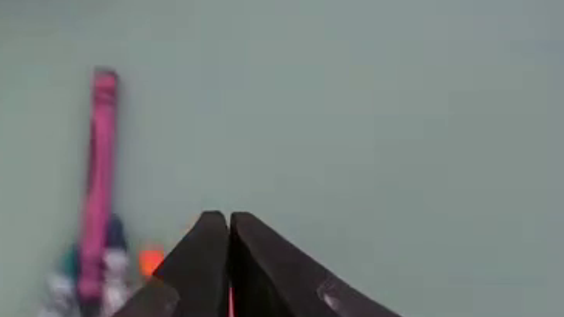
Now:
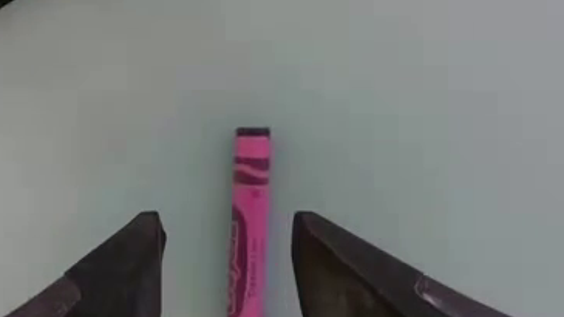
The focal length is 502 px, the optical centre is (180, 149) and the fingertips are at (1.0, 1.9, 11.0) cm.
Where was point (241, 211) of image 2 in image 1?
[97, 122]
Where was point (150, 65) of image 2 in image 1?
[41, 40]
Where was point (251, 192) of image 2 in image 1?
[103, 110]
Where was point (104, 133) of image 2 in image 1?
[7, 78]
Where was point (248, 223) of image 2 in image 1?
[100, 131]
